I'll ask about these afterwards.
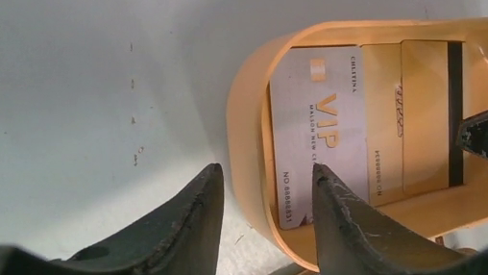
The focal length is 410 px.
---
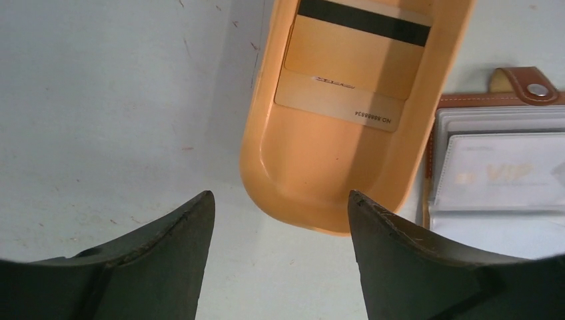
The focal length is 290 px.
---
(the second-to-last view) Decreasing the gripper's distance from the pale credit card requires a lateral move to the right.
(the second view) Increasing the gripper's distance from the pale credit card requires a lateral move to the left.
